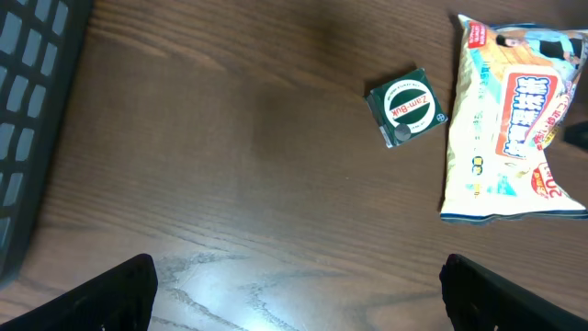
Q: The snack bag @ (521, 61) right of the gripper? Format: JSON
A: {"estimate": true}
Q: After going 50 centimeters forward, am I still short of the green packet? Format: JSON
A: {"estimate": false}
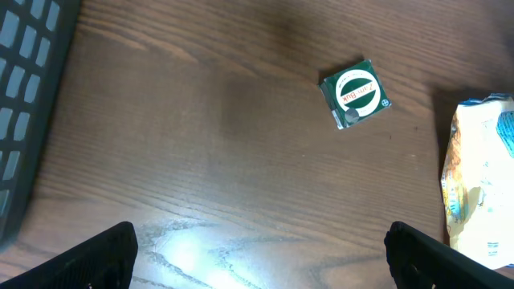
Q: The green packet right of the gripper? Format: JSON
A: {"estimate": true}
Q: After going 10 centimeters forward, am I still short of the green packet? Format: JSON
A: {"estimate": true}
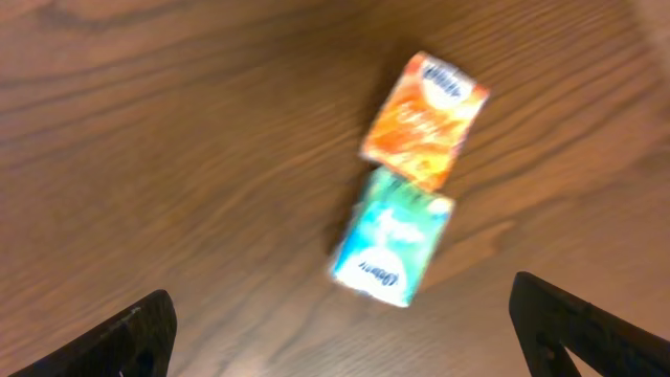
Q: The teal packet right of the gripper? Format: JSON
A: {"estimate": true}
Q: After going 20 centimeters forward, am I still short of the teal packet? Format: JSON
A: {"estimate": false}
